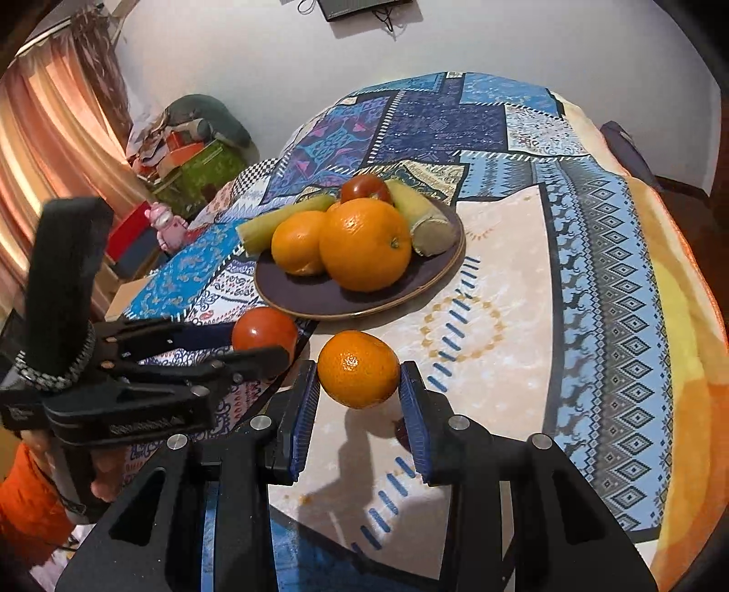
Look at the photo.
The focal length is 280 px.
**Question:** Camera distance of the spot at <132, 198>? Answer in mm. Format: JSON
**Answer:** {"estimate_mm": 1233}

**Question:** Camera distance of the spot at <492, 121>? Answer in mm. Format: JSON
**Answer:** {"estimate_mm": 337}

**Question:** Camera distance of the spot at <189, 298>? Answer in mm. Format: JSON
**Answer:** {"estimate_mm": 305}

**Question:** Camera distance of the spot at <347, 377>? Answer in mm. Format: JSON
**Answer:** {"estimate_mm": 106}

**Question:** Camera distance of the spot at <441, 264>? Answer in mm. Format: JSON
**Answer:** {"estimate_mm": 202}

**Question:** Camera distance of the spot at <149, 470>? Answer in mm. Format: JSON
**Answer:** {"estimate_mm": 50}

